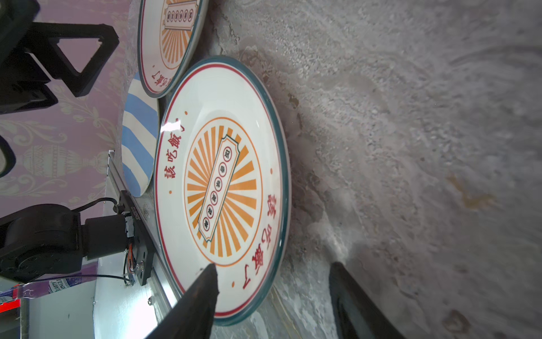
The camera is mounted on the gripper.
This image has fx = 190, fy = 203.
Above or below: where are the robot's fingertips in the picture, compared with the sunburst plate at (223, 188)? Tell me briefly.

In the picture, the robot's fingertips are below the sunburst plate at (223, 188).

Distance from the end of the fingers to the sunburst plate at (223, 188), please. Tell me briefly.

9.3 cm in a straight line.

